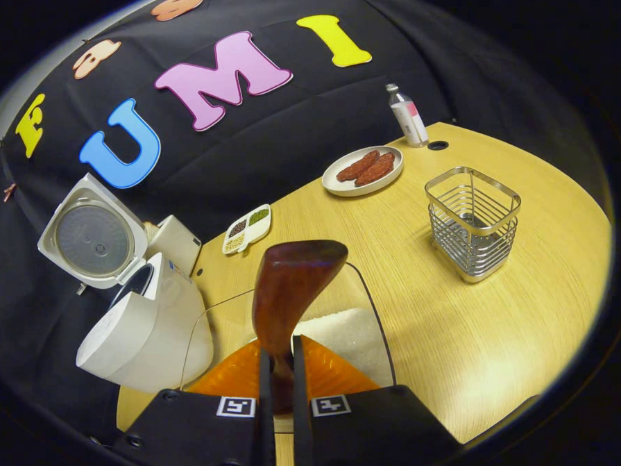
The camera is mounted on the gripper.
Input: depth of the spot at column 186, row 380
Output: 22.8 centimetres from the camera.
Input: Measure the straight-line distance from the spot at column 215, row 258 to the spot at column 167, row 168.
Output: They're about 39.5 centimetres apart.
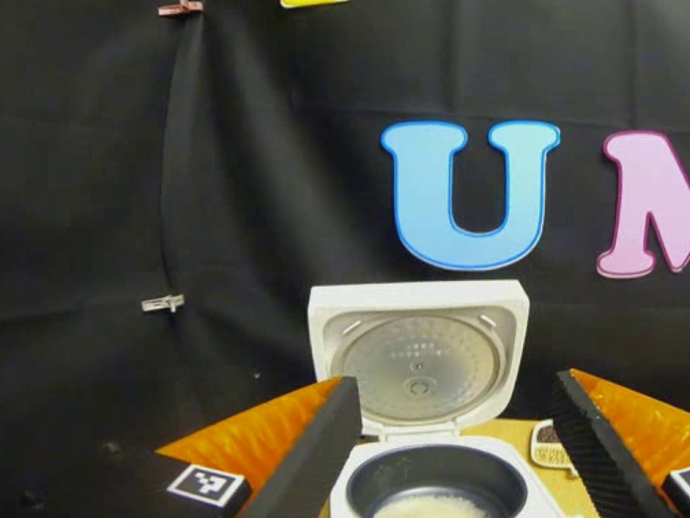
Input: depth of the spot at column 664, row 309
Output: 67.6 centimetres from the camera.
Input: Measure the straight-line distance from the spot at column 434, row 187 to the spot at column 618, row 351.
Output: They're about 52.1 centimetres apart.
